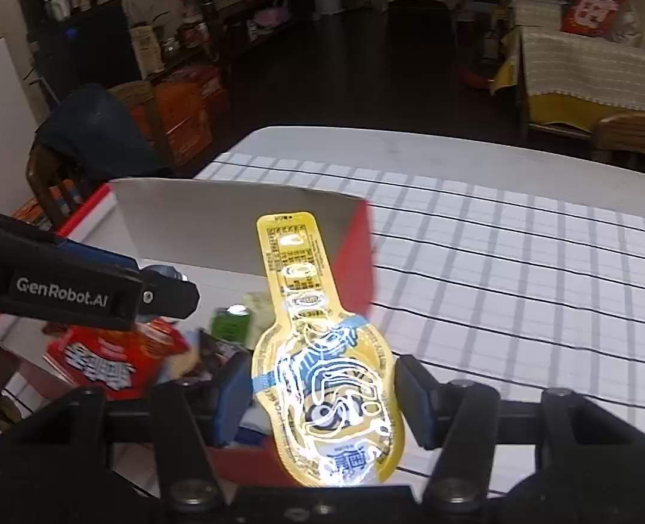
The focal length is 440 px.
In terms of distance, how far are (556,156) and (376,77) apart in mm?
2313

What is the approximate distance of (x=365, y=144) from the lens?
607 mm

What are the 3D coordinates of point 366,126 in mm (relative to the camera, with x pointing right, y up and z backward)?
(221, 679, -2150)

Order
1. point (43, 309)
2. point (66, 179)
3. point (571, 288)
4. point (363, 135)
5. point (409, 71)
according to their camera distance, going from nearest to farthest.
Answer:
point (43, 309) < point (571, 288) < point (363, 135) < point (66, 179) < point (409, 71)

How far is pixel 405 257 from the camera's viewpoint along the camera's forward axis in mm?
435

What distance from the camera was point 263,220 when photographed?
0.588ft

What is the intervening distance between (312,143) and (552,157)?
0.343 metres

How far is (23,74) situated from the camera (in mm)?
1781

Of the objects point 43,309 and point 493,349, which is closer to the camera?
point 43,309

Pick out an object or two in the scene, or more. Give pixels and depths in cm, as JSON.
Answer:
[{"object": "box", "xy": [228, 223], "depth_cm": 40.2}, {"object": "checked worktop", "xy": [573, 307], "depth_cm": 35.9}, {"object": "yellow pouch", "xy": [323, 360], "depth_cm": 14.9}]

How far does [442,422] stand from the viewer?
9.6cm

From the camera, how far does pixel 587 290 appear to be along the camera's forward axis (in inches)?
14.56

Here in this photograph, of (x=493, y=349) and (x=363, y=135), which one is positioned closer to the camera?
(x=493, y=349)

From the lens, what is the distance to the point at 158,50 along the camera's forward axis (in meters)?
2.287

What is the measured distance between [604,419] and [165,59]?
288.3 centimetres

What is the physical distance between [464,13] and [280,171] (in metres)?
3.633

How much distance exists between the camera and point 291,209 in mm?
367

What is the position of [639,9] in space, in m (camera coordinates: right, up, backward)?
(1.463, 1.166, -1.413)
